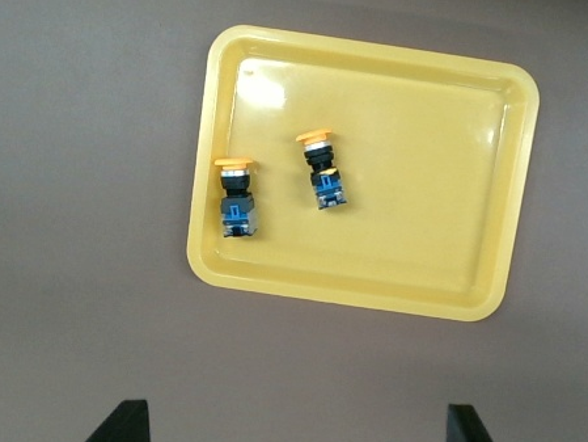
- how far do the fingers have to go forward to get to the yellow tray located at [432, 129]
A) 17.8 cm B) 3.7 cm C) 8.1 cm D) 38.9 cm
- D)
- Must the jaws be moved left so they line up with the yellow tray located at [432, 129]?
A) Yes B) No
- B)
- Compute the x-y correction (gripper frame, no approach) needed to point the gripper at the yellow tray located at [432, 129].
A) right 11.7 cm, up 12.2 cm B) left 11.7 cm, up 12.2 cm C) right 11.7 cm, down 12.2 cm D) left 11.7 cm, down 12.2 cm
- A)
